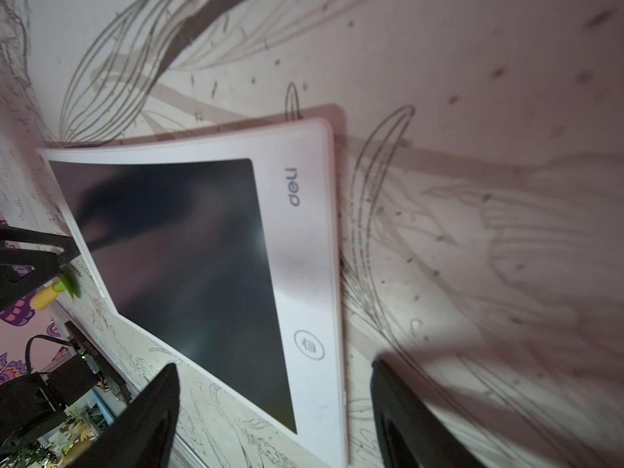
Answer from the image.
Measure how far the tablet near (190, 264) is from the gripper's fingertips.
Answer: About 7.3 cm straight-line.
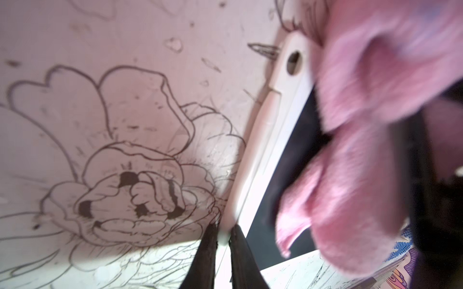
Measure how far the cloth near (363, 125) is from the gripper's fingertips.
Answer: About 8.6 cm straight-line.
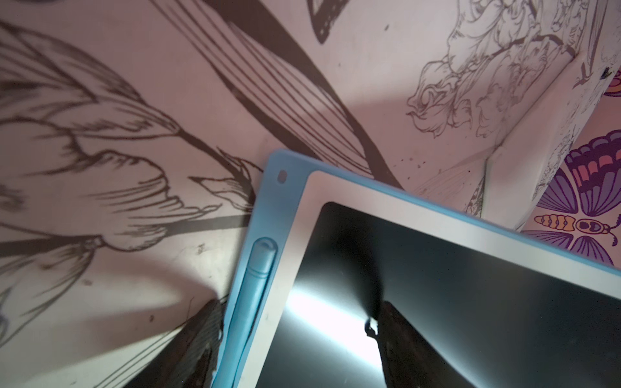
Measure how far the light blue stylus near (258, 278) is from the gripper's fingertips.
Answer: About 2.7 cm straight-line.
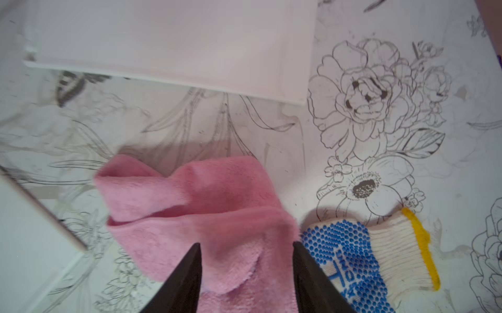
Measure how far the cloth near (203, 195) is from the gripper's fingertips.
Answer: About 6.0 cm straight-line.
